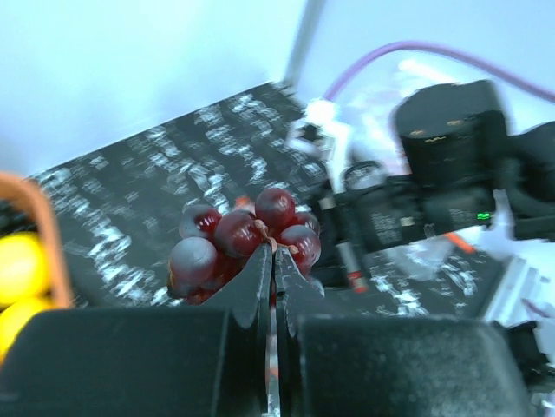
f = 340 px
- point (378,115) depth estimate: 78.5 cm
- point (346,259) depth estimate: 29.4 cm
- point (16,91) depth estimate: 47.2 cm
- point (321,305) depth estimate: 8.6 cm
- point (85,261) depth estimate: 52.2 cm
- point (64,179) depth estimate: 59.4 cm
